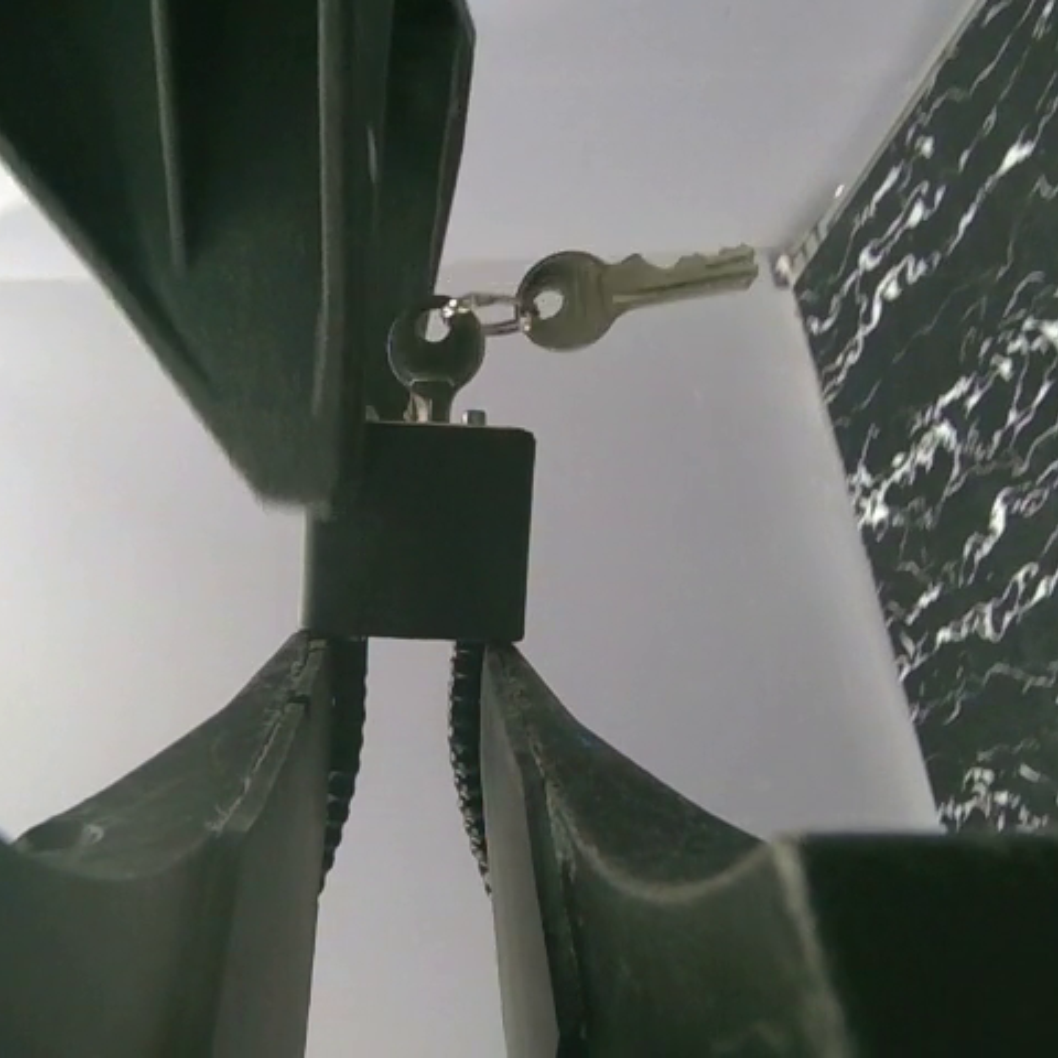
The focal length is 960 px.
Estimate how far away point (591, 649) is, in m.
0.824
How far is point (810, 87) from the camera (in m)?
0.774
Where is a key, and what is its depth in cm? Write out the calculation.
Location: (433, 362)
Edges: (389, 359), (483, 359)
Size in the image = 483 - 389 = 94 px
Actual size ~ 1.5 cm
Distance from the camera = focal length * actual size / size in the image = 960 * 1.5 / 94 = 15.3 cm
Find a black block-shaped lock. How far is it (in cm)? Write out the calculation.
Location: (419, 545)
Edges: (309, 527), (528, 535)
Size in the image = sqrt((528 - 309)**2 + (535 - 527)**2) = 219 px
Actual size ~ 3.1 cm
Distance from the camera = focal length * actual size / size in the image = 960 * 3.1 / 219 = 13.6 cm
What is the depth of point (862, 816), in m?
0.780
